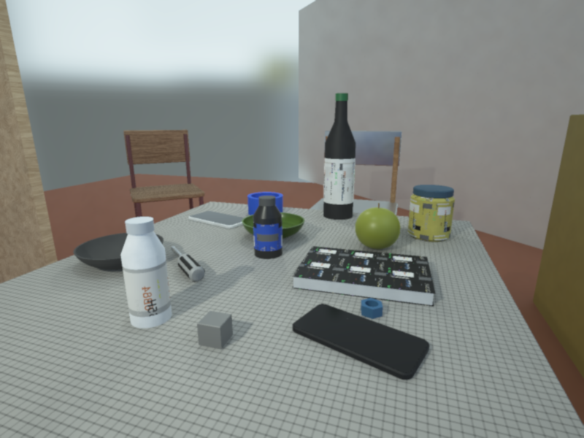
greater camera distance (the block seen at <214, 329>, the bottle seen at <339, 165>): The bottle.
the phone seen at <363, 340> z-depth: 374 millimeters.
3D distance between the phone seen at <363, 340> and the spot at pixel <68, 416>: 279 millimeters.
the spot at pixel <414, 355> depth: 349 millimeters.
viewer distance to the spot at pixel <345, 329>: 393 millimeters.
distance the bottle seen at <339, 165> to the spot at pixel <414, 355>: 551 millimeters.
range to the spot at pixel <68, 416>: 289 millimeters.
